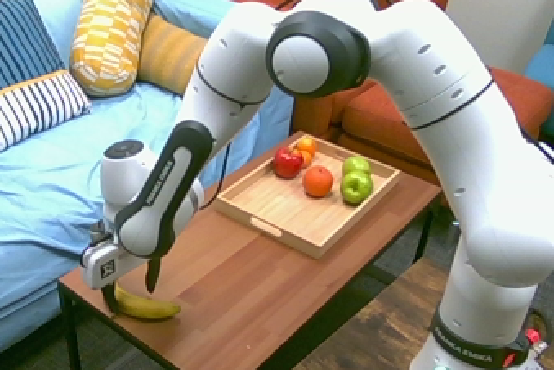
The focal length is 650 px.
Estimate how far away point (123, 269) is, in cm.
118.8
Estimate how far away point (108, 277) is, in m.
1.170
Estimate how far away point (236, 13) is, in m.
0.856
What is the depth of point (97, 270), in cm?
114.2
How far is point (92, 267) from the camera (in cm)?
113.2
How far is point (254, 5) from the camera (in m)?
0.856
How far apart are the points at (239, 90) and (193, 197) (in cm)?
23.8
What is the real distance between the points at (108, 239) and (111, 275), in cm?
7.2
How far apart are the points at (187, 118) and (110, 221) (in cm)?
29.3
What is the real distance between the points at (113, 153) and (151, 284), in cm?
32.4
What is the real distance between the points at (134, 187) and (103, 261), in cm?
15.4
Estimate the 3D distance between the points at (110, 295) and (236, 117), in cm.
46.6
